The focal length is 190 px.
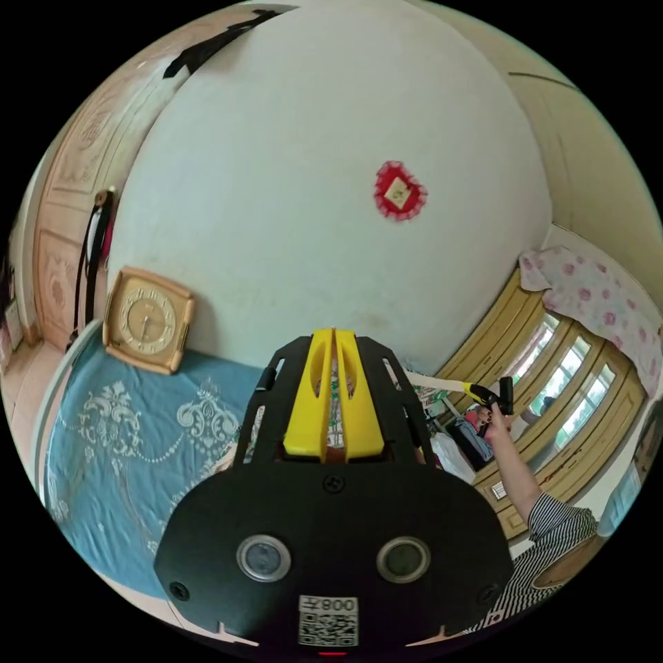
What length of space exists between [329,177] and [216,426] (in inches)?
36.70

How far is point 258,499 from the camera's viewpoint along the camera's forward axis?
0.041 m

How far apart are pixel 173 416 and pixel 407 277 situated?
114.4 centimetres

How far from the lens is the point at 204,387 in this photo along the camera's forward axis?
0.625m

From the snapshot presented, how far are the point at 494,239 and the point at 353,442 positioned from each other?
1532mm

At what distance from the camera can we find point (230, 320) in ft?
2.324

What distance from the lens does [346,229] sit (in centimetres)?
66.6

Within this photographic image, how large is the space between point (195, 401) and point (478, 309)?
1922mm

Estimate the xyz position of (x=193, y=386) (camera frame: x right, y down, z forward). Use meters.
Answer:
(-0.525, 0.183, 0.597)

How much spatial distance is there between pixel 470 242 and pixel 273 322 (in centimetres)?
116.9

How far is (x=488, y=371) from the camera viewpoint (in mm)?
1247

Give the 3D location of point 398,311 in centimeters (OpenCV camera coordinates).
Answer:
(35.8, -14.2, 102.8)

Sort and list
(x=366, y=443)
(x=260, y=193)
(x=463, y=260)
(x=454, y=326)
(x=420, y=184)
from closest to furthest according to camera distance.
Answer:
(x=366, y=443), (x=260, y=193), (x=420, y=184), (x=463, y=260), (x=454, y=326)

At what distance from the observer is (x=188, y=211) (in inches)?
16.66

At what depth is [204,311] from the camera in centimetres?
64.3

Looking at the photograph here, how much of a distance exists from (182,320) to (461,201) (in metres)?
1.355

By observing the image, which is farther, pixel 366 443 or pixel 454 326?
pixel 454 326

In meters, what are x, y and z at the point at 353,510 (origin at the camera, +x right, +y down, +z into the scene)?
(0.005, 0.047, 0.040)

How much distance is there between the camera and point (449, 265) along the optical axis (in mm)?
946

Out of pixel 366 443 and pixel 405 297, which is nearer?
pixel 366 443

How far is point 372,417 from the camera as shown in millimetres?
71

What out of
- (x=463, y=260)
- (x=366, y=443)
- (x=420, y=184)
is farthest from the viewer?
(x=463, y=260)

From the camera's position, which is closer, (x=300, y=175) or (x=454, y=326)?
(x=300, y=175)
